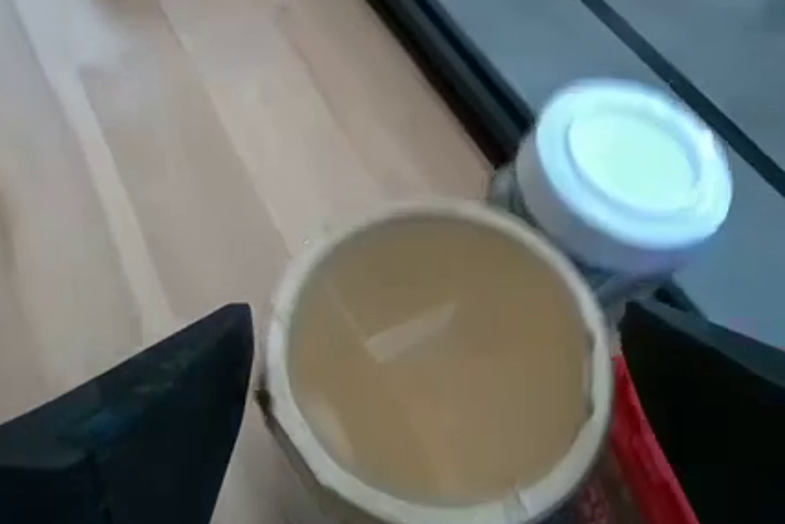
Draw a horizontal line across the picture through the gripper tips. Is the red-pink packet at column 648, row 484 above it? No.
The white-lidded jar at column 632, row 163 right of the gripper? Yes.
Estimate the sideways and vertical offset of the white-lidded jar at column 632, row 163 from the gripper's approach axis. 4.5 cm right / 2.5 cm up.
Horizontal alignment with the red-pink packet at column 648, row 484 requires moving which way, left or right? Right.
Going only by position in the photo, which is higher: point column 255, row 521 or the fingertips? The fingertips.
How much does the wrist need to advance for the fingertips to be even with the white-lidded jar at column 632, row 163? 3.1 cm.
